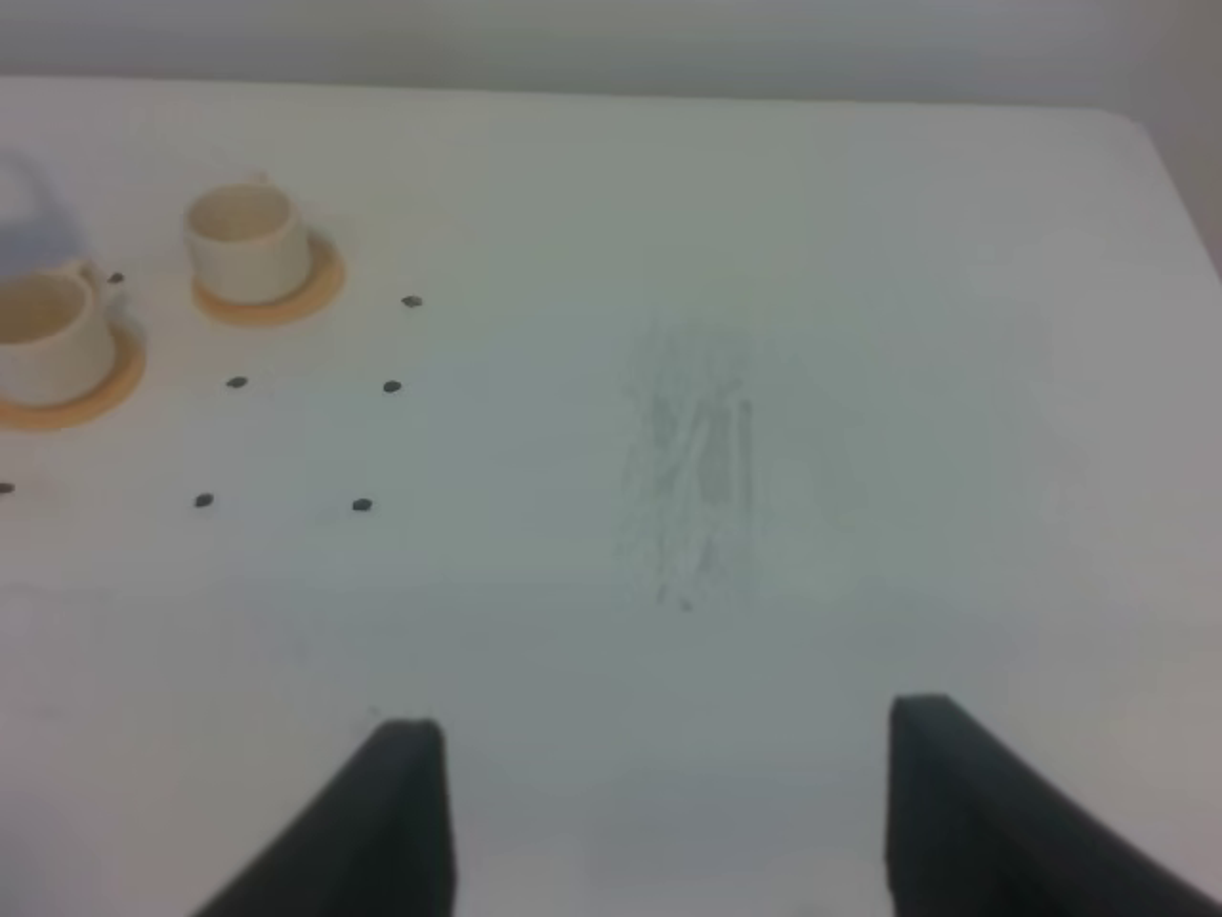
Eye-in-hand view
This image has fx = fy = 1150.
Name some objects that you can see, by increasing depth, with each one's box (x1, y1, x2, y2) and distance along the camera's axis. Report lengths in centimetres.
1. beige cup: [0, 260, 116, 407], 48.4 cm
2. round wooden coaster: [0, 323, 145, 432], 52.2 cm
3. beige cup: [183, 180, 311, 306], 52.6 cm
4. round wooden coaster: [193, 235, 346, 327], 56.9 cm

